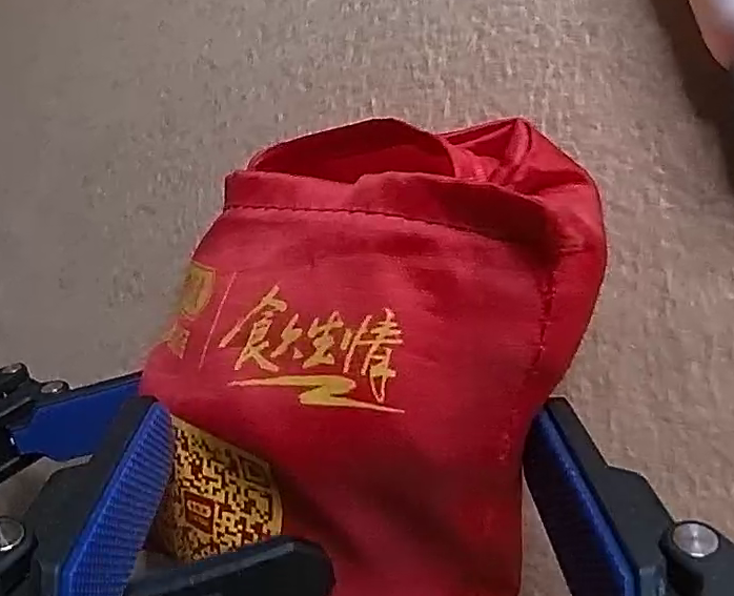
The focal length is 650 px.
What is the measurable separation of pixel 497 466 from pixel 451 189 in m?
0.05

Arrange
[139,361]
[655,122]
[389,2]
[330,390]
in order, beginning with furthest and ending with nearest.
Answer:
[139,361] > [389,2] > [655,122] > [330,390]

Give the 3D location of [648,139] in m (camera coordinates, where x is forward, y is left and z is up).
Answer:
(0.129, -0.062, 0.033)

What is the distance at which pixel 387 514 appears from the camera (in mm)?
109

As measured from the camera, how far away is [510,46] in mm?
147

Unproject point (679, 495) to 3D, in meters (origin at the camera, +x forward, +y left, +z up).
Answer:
(0.119, -0.064, -0.042)

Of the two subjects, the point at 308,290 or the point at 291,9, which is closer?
the point at 308,290

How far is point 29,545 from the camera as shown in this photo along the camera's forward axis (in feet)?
0.24

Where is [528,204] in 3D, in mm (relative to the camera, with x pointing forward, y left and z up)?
(102, -26, 15)

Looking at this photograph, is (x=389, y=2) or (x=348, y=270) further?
(x=389, y=2)

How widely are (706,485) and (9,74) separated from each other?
0.33 metres

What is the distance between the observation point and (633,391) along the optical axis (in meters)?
0.13

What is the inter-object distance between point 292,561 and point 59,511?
0.130 feet

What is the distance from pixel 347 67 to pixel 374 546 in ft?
0.40

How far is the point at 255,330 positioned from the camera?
0.12 metres

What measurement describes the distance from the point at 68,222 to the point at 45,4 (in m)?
0.13

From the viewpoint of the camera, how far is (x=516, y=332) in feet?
0.33

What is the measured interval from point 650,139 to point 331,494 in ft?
0.32

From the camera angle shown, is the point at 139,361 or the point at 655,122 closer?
the point at 655,122

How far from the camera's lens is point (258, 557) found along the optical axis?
99 millimetres

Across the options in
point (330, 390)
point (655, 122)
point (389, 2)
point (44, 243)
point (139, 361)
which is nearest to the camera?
point (330, 390)

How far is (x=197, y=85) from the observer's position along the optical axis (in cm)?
19.9

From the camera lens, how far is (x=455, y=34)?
0.15 m
